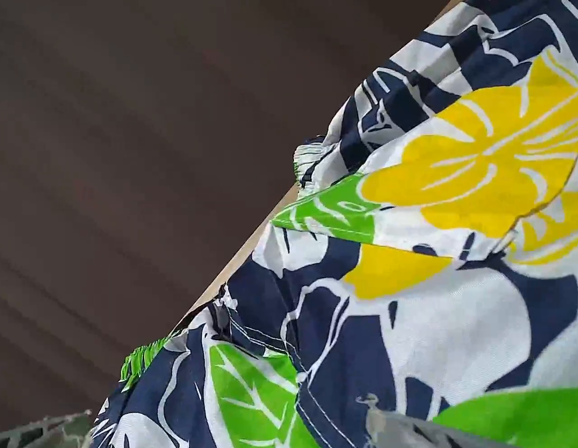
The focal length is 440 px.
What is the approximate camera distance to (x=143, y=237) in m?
1.05

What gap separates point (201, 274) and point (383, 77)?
2.893 feet

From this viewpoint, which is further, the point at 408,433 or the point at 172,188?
the point at 172,188

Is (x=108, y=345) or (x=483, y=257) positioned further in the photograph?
(x=108, y=345)

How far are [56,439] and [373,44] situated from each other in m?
1.14

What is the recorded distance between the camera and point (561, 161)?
159 mm

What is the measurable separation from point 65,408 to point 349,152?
1.12 meters

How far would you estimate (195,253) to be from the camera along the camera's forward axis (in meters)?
1.08

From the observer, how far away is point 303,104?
108.5 cm

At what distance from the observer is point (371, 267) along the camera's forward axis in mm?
180

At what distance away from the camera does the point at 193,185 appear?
1.06 metres

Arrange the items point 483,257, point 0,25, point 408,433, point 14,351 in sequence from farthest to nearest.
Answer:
point 14,351
point 0,25
point 483,257
point 408,433

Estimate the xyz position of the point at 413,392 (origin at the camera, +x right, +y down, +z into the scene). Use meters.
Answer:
(0.041, 0.052, 0.135)

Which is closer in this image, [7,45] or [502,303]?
[502,303]

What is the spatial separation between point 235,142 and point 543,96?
92.1 cm

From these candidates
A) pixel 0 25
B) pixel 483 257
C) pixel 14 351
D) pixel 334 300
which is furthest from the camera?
pixel 14 351

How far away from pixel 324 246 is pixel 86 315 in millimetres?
1000

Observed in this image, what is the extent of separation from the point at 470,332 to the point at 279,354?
10.8cm

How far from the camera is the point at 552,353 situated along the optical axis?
4.34 inches

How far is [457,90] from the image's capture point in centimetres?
24.1

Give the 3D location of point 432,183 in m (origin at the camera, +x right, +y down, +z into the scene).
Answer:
(0.061, -0.018, 0.193)

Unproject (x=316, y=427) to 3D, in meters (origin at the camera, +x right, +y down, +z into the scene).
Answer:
(0.011, 0.073, 0.151)

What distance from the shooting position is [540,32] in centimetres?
20.4
